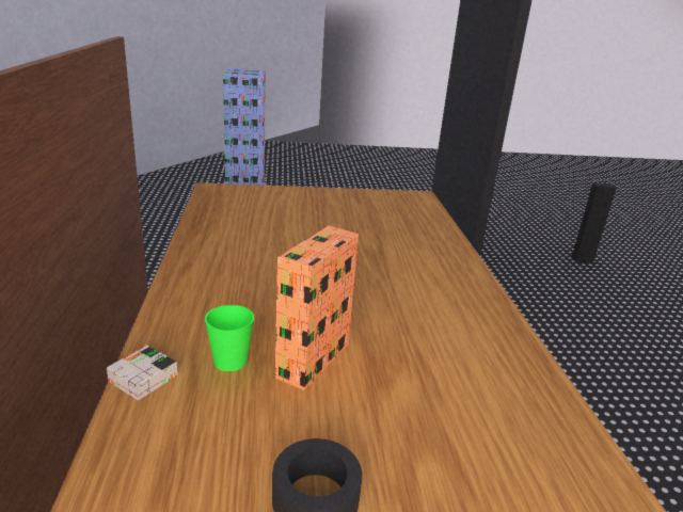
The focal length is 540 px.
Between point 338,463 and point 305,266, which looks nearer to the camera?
point 338,463

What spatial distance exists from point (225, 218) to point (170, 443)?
2.792 feet

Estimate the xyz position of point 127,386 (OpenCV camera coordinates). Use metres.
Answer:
(-0.336, 0.205, 0.856)

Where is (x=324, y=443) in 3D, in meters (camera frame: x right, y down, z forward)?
(-0.022, 0.253, 0.736)

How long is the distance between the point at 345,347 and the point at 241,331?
0.214 meters

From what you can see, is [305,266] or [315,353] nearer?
[305,266]

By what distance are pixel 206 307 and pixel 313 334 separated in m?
0.331

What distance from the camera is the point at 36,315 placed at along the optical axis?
105.2 centimetres

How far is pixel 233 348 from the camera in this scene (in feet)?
2.971

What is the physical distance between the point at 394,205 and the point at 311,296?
3.131 feet

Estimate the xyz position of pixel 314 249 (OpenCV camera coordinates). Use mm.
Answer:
(-43, -11, 859)

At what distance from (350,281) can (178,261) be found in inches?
20.40

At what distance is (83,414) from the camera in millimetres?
1324

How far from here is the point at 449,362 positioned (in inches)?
39.43

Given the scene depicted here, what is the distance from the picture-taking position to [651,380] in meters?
2.251

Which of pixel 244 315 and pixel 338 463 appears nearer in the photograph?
pixel 338 463

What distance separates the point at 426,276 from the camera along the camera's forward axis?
130.2 centimetres

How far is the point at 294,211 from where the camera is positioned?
1.620 metres

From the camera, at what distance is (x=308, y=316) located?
0.840 meters

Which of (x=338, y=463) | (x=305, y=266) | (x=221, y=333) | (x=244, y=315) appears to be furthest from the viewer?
(x=244, y=315)

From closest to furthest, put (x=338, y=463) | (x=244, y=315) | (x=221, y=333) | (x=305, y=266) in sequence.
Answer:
(x=338, y=463) → (x=305, y=266) → (x=221, y=333) → (x=244, y=315)

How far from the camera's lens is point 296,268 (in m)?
0.815

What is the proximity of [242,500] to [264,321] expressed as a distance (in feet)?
1.383
